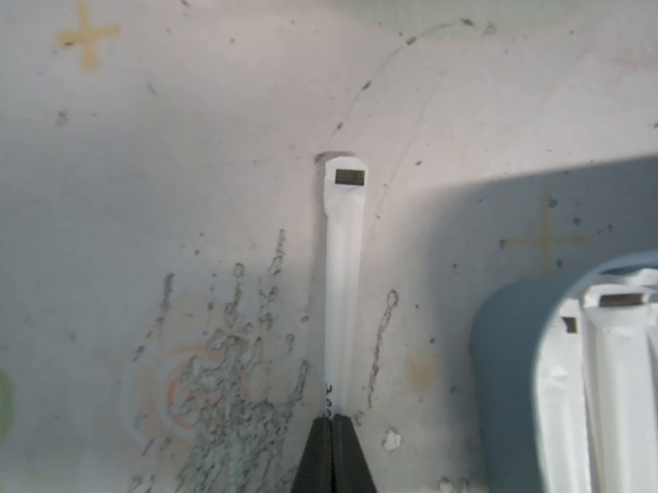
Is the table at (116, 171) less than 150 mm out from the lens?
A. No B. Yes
B
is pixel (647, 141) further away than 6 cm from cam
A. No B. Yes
B
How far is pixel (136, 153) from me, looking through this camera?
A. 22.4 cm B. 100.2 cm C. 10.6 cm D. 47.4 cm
C
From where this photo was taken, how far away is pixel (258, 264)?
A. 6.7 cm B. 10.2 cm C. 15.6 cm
B
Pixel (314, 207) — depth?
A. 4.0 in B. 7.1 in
A
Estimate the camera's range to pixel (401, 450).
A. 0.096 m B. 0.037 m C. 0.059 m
A
